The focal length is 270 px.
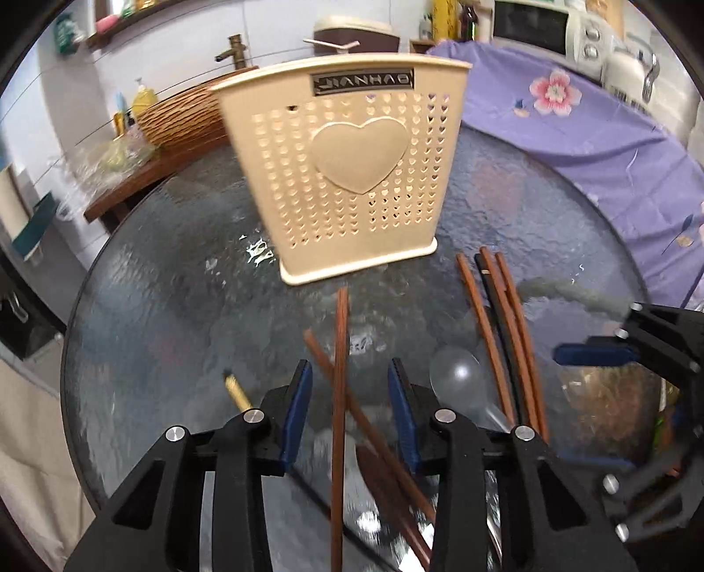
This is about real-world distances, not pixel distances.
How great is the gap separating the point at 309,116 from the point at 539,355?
0.21 metres

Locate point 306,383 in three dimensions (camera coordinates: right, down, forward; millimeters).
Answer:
(-19, 36, 105)

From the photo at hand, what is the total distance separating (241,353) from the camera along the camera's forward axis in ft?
0.59

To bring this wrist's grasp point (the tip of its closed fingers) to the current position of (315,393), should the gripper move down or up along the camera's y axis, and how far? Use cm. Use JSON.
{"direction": "down", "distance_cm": 2.6}

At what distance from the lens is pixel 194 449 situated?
0.211ft

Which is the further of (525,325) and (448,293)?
(448,293)

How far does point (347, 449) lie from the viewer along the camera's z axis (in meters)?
0.14

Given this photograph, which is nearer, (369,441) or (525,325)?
(369,441)

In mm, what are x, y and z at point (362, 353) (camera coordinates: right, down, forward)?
(7, 38, 174)

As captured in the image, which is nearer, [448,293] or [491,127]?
[448,293]

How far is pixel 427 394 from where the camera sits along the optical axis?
92 millimetres

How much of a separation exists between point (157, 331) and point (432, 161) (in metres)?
0.26

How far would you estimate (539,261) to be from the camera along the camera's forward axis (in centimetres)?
21.4

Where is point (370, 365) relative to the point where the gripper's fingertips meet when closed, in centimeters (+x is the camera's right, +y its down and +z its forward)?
(1.3, 1.0, 3.9)

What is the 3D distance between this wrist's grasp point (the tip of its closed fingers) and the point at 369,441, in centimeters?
5.1

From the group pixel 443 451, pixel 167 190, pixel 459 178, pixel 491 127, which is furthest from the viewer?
pixel 491 127

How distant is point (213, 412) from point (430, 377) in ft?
0.48

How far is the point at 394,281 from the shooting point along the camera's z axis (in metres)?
0.21

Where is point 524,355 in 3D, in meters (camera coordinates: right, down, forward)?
(0.120, 0.041, 0.157)

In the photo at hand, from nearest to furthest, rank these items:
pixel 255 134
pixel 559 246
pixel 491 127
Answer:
pixel 255 134 → pixel 559 246 → pixel 491 127

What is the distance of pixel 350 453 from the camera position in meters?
0.14

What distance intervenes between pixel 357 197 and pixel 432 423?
0.14 meters

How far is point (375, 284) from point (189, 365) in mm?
158

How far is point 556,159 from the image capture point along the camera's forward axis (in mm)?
446

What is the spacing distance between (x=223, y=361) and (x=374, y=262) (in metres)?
0.14

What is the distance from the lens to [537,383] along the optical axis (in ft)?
0.46

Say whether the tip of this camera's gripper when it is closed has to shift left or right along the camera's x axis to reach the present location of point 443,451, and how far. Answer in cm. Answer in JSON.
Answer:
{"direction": "right", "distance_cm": 2.7}
